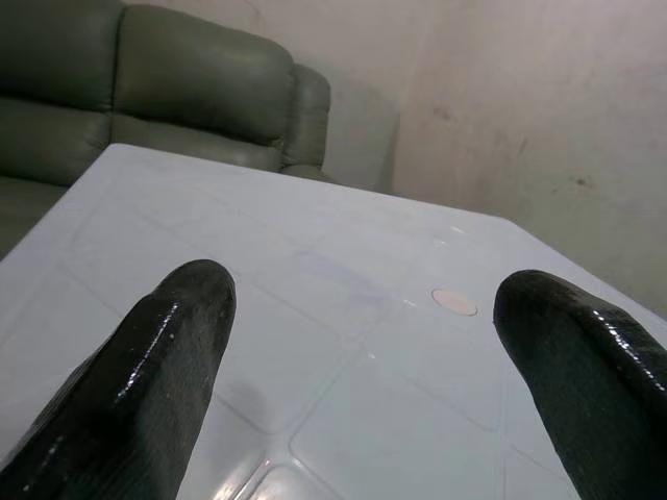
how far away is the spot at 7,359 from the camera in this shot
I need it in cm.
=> Estimated at 21.0 cm.
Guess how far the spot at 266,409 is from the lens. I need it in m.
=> Depth: 0.228 m.
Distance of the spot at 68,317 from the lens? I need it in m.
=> The depth is 0.249 m.
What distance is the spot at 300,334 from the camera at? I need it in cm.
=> Around 30.2 cm.
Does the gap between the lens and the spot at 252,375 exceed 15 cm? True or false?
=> True.
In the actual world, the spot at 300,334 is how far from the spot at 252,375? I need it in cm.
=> Close to 6.0 cm.
